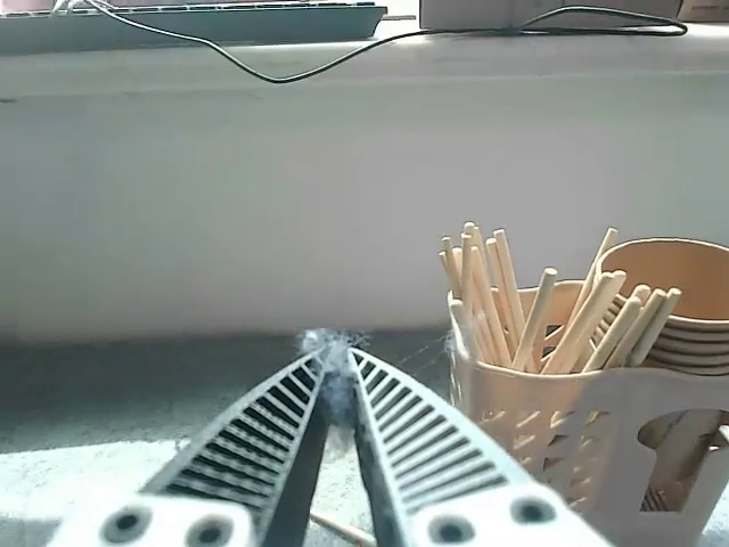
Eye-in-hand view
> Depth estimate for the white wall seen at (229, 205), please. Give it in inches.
17.9 in
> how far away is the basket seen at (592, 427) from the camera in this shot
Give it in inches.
9.3 in
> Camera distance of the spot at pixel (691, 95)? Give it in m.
0.407 m
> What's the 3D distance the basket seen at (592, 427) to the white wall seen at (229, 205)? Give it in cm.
33.9 cm
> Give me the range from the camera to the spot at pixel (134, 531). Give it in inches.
2.8 in
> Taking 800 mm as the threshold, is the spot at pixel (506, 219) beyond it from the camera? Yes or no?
no
